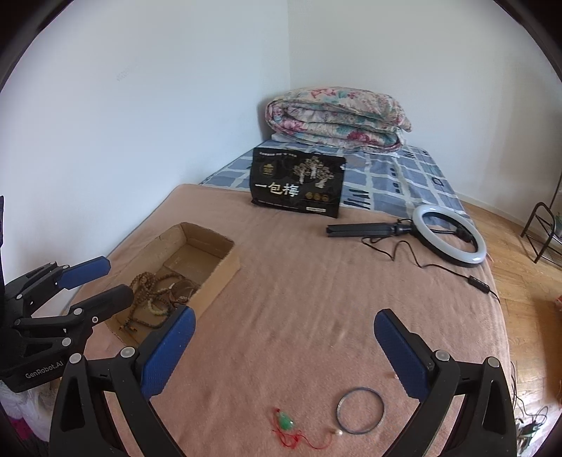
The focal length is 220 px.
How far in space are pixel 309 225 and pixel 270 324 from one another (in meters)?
0.265

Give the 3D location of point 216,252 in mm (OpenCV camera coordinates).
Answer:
(-136, 16, 426)

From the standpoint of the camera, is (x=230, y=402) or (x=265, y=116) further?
(x=265, y=116)

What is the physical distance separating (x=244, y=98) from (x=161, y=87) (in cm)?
49.7

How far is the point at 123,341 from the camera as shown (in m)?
0.228

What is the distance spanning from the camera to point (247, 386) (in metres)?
0.248

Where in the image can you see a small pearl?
(338,433)

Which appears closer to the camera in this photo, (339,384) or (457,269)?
(339,384)

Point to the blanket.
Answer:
[316,281]

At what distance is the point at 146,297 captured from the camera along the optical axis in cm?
34.5

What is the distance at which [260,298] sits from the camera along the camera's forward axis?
1.185 feet

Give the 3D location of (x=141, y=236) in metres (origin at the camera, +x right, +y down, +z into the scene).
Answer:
(-0.384, -0.023, 0.496)

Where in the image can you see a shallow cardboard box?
(225, 267)

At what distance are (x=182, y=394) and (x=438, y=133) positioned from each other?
5.861 feet

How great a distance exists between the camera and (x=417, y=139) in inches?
45.93

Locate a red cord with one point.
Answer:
(286, 422)

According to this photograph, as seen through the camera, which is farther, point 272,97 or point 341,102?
point 272,97

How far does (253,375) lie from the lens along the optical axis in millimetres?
260

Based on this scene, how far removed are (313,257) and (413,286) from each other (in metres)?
0.213

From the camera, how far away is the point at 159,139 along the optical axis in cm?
53.1

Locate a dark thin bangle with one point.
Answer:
[360, 410]

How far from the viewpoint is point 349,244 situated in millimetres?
456
